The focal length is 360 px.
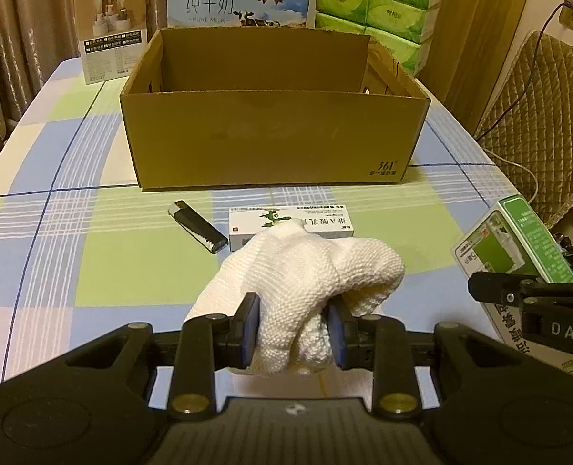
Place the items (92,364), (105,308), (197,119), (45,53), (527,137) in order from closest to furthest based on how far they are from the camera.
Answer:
(92,364)
(105,308)
(197,119)
(527,137)
(45,53)

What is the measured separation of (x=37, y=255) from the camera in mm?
325

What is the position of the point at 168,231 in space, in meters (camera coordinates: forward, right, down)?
(0.371, -0.128, 0.000)

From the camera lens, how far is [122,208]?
385 mm

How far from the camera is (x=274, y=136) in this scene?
1.215 feet

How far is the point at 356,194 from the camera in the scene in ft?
1.43

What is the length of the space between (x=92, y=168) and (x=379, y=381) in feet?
1.53

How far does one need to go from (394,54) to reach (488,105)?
539 millimetres

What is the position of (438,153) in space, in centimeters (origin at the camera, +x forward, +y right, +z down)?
(51.7, 24.0, -12.3)

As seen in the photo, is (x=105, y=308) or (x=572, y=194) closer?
(x=105, y=308)

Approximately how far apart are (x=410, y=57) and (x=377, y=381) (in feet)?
2.46

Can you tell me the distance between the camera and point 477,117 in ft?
3.44

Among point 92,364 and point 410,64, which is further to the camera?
point 410,64

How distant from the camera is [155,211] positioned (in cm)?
38.8

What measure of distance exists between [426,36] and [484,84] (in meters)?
0.47

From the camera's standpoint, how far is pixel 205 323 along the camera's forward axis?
0.324 ft

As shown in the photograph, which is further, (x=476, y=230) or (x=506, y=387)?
(x=476, y=230)

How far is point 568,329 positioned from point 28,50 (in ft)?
6.12

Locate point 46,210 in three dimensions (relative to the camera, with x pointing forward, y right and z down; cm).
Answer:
(36.8, -29.8, -2.4)

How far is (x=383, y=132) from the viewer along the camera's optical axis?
0.39 m

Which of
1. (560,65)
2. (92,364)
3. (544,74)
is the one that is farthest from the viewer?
(544,74)

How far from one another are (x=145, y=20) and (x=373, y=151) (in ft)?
1.56

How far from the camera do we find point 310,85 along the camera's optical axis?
21.58 inches
